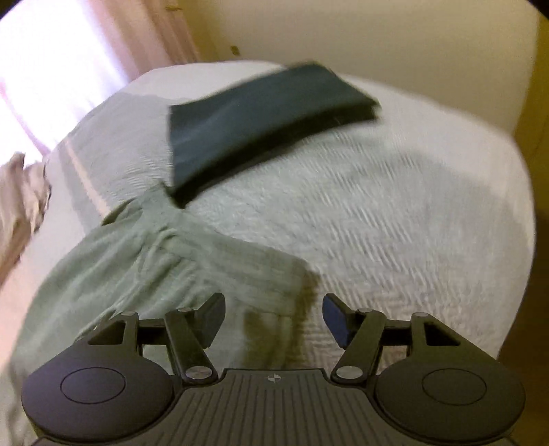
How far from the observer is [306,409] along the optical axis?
0.149ft

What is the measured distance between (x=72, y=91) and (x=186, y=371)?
68.86 inches

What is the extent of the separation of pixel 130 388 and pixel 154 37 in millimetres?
1851

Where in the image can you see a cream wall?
(394, 37)

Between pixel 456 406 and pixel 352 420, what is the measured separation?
0.025 meters

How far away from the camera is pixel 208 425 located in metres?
0.040

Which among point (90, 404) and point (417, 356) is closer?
point (90, 404)

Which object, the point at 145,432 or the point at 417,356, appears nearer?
the point at 145,432

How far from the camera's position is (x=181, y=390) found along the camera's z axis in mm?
52

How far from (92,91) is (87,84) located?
0.066m

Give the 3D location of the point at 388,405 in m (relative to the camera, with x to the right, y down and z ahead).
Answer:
(0.026, 0.037, 0.043)

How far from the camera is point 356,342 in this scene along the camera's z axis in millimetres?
71

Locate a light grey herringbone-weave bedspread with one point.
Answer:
(394, 220)

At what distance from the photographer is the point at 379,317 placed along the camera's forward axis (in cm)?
8.8

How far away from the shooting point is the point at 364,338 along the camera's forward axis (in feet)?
0.241

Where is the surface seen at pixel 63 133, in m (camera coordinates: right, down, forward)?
(-1.287, -0.650, 1.113)

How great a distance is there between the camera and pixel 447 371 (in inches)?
1.90

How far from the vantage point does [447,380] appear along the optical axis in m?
0.045
